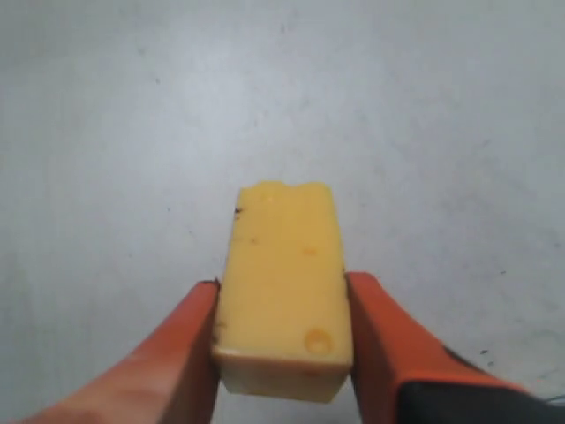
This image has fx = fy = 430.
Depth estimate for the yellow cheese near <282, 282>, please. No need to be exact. 4 in
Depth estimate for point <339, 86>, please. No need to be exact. 11 in
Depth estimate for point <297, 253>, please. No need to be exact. 5 in
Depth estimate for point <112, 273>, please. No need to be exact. 9 in
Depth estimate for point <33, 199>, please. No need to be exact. 10 in
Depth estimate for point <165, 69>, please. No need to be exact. 11 in
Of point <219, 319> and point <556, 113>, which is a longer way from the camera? point <556, 113>
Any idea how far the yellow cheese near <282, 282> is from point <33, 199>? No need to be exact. 8 in
